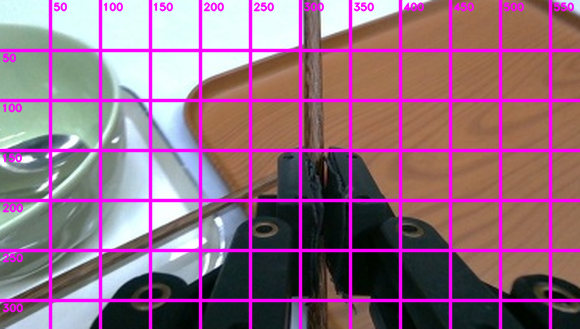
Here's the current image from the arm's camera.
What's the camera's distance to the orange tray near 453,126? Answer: Estimated at 23.4 centimeters.
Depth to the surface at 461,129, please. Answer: It's 23.3 centimeters away.
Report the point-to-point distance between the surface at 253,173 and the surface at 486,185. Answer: 14.2 centimeters
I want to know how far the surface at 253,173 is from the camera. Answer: Somewhere near 19.5 centimeters.
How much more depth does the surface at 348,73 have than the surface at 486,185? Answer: 4.8 centimeters, approximately.
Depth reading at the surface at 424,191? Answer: Looks like 19.9 centimeters.
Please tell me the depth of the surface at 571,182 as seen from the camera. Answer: It's about 21.6 centimeters away.
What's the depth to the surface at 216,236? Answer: Somewhere near 17.2 centimeters.
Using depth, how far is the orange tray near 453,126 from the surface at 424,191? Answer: I get 6.5 centimeters.
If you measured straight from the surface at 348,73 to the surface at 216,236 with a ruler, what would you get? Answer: Somewhere around 15.7 centimeters.
